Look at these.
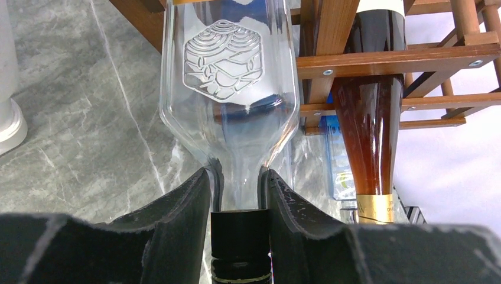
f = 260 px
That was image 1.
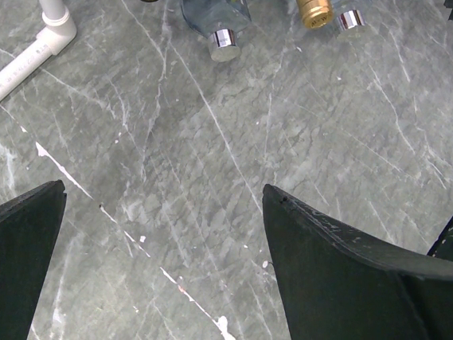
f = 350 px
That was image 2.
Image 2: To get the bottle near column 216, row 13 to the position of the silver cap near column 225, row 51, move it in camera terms 12 mm right, 39 mm down and 9 mm forward.
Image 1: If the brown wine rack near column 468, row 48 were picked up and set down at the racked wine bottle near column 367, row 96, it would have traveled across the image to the left.
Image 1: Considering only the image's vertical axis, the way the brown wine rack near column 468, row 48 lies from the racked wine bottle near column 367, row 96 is up.
